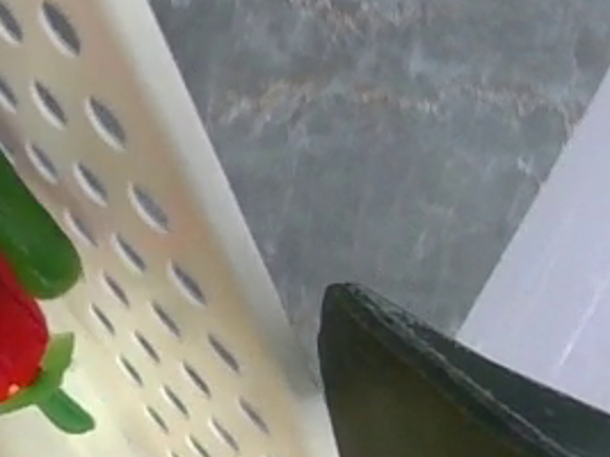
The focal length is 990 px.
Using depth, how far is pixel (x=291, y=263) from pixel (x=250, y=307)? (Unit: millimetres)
122
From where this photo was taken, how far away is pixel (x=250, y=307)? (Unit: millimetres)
138
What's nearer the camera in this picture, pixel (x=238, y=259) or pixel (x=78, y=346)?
pixel (x=238, y=259)
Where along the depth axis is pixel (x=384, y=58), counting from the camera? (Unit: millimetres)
261
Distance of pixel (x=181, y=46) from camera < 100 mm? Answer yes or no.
no
